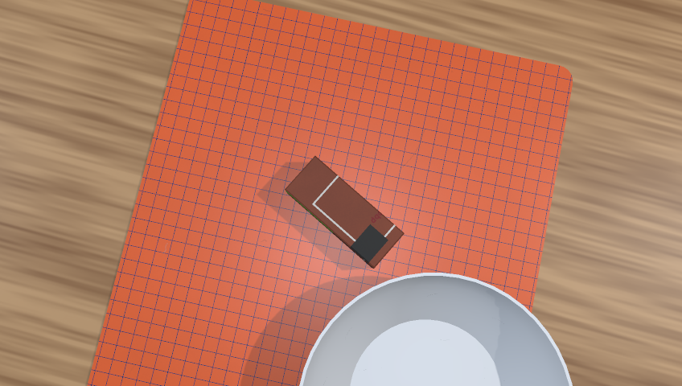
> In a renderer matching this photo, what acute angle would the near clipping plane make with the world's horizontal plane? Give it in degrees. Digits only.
7
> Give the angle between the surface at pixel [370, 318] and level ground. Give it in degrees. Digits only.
51
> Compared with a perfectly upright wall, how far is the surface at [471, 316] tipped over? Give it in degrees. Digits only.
40
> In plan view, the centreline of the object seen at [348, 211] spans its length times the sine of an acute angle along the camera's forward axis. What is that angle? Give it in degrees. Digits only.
41
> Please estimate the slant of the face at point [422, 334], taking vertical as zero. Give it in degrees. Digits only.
90
